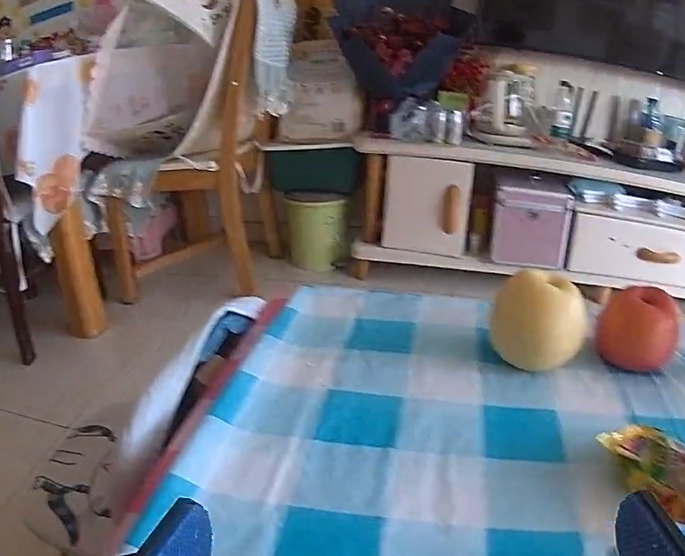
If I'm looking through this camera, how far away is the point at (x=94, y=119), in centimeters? 120.5
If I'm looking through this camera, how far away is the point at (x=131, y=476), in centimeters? 31.0
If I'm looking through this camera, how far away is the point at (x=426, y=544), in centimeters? 23.6
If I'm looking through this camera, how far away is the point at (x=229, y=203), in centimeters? 137.2
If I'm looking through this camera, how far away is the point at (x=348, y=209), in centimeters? 161.0
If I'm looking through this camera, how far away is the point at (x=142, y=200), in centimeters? 136.9
